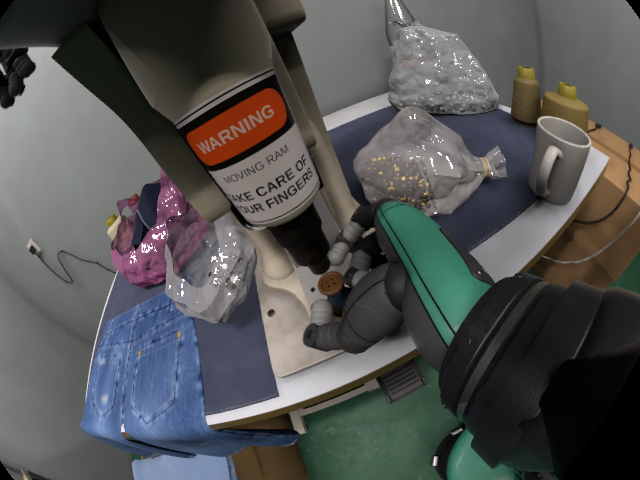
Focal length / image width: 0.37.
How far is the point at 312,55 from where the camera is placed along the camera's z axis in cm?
57.2

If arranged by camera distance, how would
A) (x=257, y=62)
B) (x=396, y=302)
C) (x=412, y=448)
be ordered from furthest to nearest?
(x=412, y=448)
(x=396, y=302)
(x=257, y=62)

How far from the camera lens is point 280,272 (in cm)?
25.6

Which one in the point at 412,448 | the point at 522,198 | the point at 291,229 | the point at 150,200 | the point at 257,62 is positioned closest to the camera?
the point at 257,62

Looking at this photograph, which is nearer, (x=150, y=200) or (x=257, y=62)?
(x=257, y=62)

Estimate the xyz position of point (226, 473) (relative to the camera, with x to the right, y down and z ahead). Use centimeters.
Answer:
(-23.1, 57.7, 33.8)

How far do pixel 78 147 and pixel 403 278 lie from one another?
0.986 m

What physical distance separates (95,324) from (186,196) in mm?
1596

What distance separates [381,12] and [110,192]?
113.8 cm

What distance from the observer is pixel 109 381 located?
0.252 m

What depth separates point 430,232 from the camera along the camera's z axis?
0.320 feet

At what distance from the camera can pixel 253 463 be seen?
41.8 centimetres

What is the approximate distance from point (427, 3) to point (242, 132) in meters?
1.049

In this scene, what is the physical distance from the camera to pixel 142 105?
0.258 ft

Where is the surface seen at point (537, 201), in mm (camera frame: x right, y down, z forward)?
(290, -51, 214)

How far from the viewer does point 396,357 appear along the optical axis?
18.0cm

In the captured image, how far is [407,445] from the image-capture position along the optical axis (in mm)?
569

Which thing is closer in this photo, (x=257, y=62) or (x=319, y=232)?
(x=257, y=62)

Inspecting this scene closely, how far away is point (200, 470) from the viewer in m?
0.348

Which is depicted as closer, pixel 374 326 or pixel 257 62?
pixel 257 62

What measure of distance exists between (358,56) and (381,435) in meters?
1.333

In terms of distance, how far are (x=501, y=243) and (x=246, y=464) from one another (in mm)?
742

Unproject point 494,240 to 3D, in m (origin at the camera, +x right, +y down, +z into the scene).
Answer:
(0.195, 0.001, 0.212)
